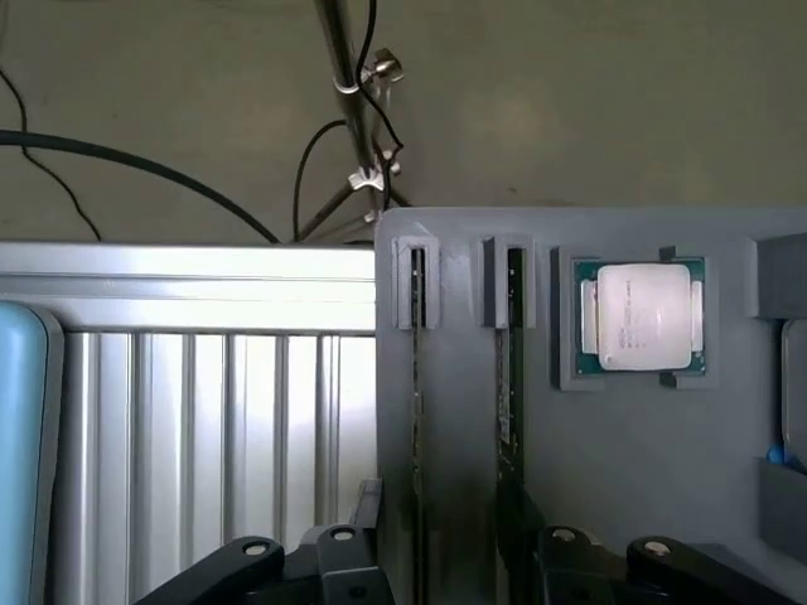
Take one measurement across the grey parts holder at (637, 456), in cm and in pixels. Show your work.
Actual span ≈ 16.9 cm
Edge pixels: (378, 407), (778, 403)
Span in pixels = √((778 - 378)² + (407 - 403)²) = 400 px
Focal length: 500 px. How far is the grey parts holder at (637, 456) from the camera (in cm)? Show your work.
Distance from the camera = focal length × actual span / span in pixels = 500 × 16.9 / 400 = 21.1 cm
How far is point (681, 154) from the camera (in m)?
1.078
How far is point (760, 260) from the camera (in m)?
0.204
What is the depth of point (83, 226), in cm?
104.6
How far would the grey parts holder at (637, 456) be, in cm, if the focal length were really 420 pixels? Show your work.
Distance from the camera = focal length × actual span / span in pixels = 420 × 16.9 / 400 = 17.7 cm
